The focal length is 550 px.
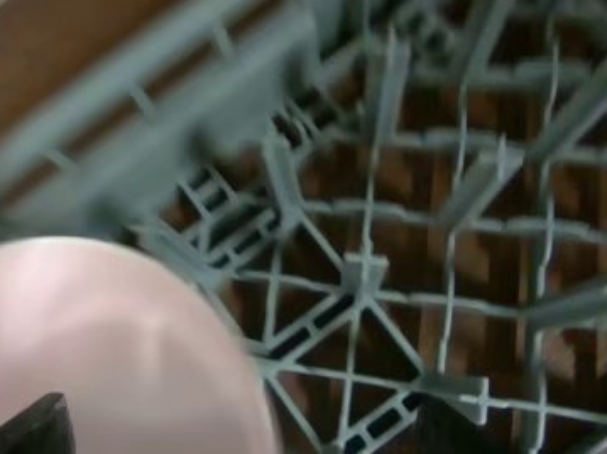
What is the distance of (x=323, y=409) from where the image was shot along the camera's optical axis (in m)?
0.248

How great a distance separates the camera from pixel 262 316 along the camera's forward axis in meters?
0.261

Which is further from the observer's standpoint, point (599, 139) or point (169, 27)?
point (599, 139)

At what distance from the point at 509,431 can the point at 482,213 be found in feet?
0.317

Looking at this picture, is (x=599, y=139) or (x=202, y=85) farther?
(x=599, y=139)

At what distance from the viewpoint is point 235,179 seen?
0.280 meters

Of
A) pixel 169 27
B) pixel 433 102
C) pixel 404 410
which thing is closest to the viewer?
pixel 169 27

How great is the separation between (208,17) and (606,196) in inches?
7.76

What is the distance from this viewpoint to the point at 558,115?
0.274m

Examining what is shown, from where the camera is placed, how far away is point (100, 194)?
240 millimetres

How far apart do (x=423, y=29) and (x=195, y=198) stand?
0.149 metres

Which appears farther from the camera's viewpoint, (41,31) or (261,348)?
(41,31)

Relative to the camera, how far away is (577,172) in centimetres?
27.4

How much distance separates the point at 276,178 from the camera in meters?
0.257

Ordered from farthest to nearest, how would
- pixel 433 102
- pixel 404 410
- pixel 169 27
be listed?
pixel 433 102, pixel 404 410, pixel 169 27

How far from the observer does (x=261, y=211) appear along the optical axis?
275mm

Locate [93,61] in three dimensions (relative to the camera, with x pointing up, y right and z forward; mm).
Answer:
(99, -125, 313)

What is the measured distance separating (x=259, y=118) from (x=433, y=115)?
0.088 metres

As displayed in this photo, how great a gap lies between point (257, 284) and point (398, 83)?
0.389ft

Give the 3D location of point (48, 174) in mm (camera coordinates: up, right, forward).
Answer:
(22, -109, 222)

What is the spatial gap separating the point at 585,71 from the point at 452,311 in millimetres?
138

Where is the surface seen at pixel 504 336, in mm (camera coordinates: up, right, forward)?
(-48, 88, 255)

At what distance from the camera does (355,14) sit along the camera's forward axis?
11.16 inches
